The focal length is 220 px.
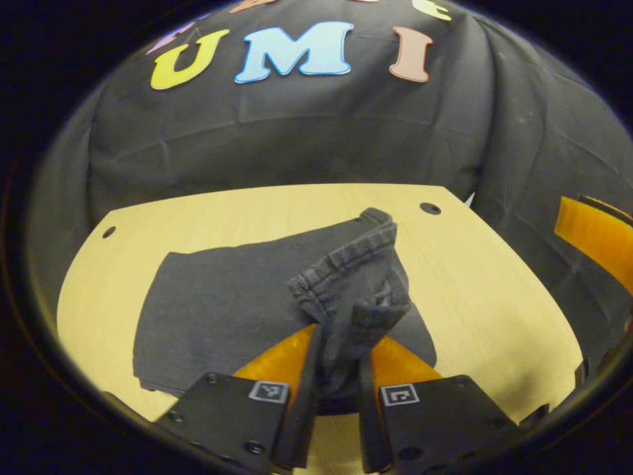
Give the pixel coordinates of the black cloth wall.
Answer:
(326, 146)

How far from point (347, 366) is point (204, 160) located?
24.74 inches

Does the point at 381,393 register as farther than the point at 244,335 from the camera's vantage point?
No

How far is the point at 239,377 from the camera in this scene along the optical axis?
0.068 metres

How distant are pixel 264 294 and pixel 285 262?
0.059 meters

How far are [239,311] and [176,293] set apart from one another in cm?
10.3

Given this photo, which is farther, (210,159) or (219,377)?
(210,159)

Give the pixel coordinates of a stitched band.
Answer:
(345, 260)

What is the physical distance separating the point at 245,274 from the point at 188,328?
0.105m

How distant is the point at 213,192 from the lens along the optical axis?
22.62 inches

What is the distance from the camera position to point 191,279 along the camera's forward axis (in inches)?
9.48

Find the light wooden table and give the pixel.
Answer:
(496, 290)

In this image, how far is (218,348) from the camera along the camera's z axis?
160 millimetres

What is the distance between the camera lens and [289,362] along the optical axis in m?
0.089

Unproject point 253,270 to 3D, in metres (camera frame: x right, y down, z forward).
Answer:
(-0.079, 0.046, 0.250)

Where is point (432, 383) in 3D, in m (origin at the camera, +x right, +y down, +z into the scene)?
(0.044, 0.066, 0.055)

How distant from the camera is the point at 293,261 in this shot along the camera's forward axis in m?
0.261

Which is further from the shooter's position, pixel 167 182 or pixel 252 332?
pixel 167 182

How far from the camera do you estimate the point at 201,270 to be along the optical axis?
254 millimetres

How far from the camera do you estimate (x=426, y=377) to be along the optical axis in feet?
0.214
